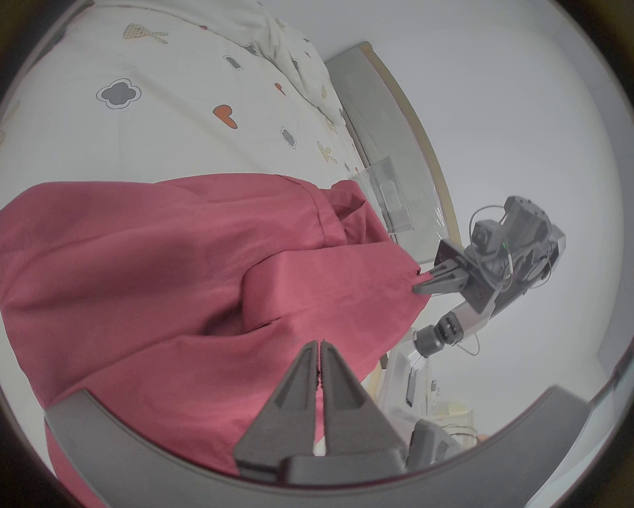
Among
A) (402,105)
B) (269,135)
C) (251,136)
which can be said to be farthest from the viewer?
(402,105)

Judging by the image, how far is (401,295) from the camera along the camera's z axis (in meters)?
0.168

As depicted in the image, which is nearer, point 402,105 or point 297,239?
point 297,239

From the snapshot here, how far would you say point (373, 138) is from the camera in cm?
84.9

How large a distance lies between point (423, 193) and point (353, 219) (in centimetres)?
90.4

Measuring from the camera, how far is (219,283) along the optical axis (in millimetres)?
103

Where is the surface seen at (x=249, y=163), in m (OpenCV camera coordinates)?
(-0.083, -0.113, 0.189)

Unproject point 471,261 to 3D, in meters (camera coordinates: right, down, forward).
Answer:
(0.187, 0.008, 0.163)

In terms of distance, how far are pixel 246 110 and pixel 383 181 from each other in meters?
0.391

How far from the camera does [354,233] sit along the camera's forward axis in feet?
0.578

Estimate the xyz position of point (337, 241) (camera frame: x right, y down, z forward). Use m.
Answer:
(0.019, -0.012, 0.155)

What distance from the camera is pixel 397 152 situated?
0.815 meters

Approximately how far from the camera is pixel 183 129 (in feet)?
0.389

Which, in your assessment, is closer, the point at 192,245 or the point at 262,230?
the point at 192,245

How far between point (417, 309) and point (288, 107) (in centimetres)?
45.9

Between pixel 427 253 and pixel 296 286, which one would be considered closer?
pixel 296 286

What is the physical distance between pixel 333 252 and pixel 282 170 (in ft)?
0.580

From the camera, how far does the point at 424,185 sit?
805 millimetres

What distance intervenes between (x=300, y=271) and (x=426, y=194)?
0.994 meters

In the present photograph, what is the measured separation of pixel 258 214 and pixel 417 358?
0.524 metres

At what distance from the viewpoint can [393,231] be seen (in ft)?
1.574

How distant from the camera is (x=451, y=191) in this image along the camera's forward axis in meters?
0.843

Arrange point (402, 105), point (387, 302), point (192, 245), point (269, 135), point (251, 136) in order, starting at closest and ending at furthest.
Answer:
point (192, 245) < point (387, 302) < point (251, 136) < point (269, 135) < point (402, 105)
